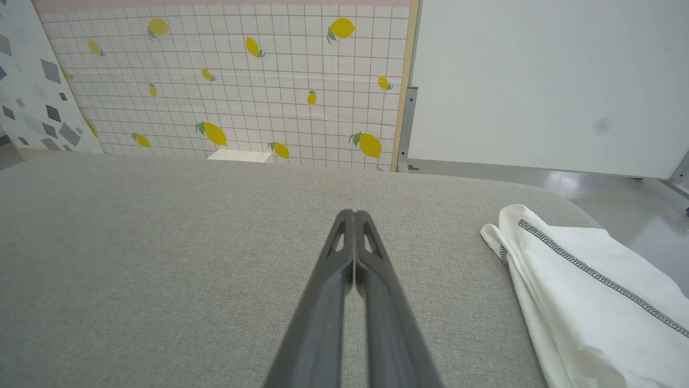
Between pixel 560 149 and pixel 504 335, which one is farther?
pixel 560 149

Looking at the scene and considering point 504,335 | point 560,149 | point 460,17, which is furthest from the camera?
point 560,149

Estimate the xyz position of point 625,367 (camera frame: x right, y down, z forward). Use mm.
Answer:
(190, 117, 165)

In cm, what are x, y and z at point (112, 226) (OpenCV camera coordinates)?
(-28.4, 4.1, 31.5)

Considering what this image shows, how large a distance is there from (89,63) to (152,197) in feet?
3.226

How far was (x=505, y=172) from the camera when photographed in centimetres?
112.5

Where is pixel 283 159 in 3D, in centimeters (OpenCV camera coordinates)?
(-22.9, -12.9, 100.2)

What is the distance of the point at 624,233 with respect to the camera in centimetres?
87.8

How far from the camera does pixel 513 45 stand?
2.803ft

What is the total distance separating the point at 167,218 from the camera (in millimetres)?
328

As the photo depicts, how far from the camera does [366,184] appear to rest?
409mm

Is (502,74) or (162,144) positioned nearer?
(502,74)

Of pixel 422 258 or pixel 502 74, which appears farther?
pixel 502 74

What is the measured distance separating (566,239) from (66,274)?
0.531m

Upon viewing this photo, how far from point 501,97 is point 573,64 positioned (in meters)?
0.236

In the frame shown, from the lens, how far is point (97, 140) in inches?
43.75

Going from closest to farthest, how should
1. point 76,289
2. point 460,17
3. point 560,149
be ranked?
1. point 76,289
2. point 460,17
3. point 560,149

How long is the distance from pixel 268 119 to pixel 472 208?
0.785 m

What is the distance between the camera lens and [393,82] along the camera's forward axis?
2.682 ft

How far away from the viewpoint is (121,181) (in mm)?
412

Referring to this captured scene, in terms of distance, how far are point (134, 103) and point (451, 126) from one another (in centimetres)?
122.4

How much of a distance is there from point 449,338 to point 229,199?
308 millimetres

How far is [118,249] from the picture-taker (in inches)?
11.16
